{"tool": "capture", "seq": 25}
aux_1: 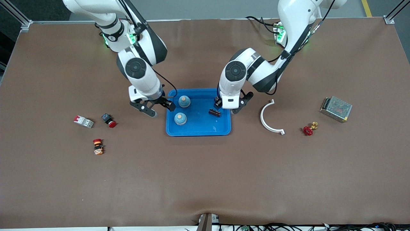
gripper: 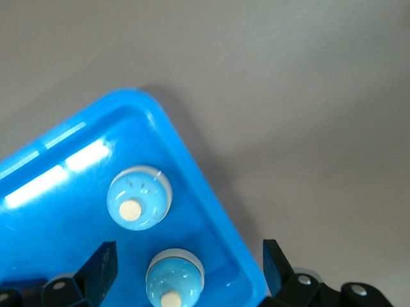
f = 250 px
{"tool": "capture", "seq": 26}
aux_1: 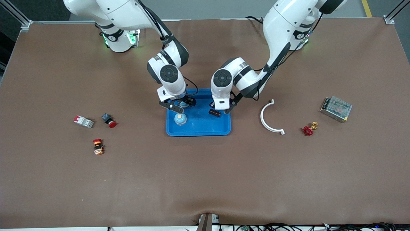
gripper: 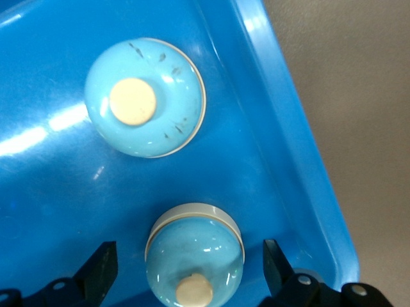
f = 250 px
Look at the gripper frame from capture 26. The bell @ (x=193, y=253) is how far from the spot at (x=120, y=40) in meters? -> Measured in 3D, the distance from the spot at (x=120, y=40) to the bell @ (x=193, y=253) is 0.123 metres.
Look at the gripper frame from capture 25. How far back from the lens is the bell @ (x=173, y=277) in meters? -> From where the picture was taken, the bell @ (x=173, y=277) is about 0.247 metres away.
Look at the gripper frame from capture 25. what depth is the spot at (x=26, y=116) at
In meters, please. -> Relative to the camera, the spot at (x=26, y=116) sits at a depth of 0.254 metres.
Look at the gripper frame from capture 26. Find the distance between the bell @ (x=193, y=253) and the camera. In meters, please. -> By my estimate, the bell @ (x=193, y=253) is 0.132 metres from the camera.
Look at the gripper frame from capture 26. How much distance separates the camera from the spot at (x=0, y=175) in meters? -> From where the picture was taken, the spot at (x=0, y=175) is about 0.154 metres away.
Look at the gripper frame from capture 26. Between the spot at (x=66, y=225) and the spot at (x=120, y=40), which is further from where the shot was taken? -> Looking at the spot at (x=120, y=40) and the spot at (x=66, y=225), the one further back is the spot at (x=66, y=225).
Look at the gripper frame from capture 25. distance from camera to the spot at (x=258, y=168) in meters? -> The spot at (x=258, y=168) is at a depth of 0.262 metres.
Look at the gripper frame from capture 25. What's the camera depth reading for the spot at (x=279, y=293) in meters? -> The distance from the camera to the spot at (x=279, y=293) is 0.094 metres.
